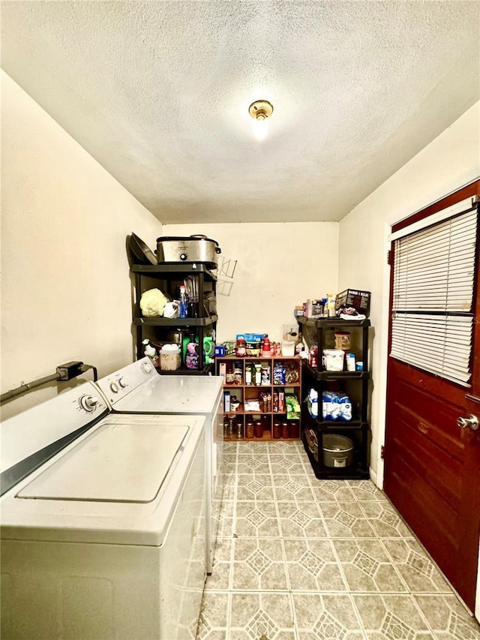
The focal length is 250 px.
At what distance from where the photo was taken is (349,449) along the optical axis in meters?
2.12

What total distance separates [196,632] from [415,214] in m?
2.44

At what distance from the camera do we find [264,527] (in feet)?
5.32

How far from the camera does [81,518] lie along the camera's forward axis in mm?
638

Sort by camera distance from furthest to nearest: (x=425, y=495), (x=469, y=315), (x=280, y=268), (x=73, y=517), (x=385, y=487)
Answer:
(x=280, y=268) > (x=385, y=487) > (x=425, y=495) > (x=469, y=315) > (x=73, y=517)

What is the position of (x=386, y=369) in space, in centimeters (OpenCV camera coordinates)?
(111, 37, 188)

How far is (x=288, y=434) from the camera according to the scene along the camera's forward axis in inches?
108

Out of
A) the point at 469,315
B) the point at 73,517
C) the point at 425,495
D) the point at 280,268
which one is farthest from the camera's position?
the point at 280,268

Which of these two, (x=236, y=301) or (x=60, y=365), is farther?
(x=236, y=301)

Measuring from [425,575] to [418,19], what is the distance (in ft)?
8.05

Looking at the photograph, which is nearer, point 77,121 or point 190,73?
point 190,73

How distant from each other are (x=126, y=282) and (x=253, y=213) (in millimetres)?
1459

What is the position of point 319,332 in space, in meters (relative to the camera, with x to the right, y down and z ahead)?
(0.67, 0.11, 2.10)

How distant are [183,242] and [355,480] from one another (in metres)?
2.46

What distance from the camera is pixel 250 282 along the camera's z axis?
9.62 feet

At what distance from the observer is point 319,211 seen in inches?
101

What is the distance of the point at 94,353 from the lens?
5.24ft

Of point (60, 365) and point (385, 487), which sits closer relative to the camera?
point (60, 365)

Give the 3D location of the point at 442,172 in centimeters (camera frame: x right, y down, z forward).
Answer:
(110, -80, 135)

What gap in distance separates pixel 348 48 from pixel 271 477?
2617mm

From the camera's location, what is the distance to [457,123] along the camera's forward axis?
1.24 meters

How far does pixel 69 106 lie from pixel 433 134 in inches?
74.0

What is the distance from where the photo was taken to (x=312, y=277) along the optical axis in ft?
9.52
